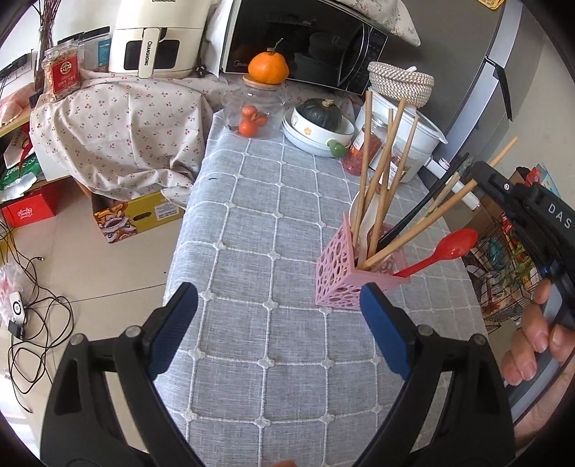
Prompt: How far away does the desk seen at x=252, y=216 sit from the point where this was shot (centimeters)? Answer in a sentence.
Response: The estimated depth of the desk seen at x=252, y=216 from the camera is 31.8 centimeters.

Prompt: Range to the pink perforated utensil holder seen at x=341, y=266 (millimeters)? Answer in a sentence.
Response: The pink perforated utensil holder seen at x=341, y=266 appears at a camera distance of 217 millimeters.

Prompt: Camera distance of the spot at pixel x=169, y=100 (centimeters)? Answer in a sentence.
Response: From the viewpoint of this photo, the spot at pixel x=169, y=100 is 38.5 centimeters away.

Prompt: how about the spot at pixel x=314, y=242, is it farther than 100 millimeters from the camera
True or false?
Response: True

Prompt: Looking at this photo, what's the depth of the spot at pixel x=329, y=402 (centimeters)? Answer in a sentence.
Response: The range from the camera to the spot at pixel x=329, y=402 is 18.1 centimeters.

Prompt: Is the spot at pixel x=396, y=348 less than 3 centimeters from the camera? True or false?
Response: False

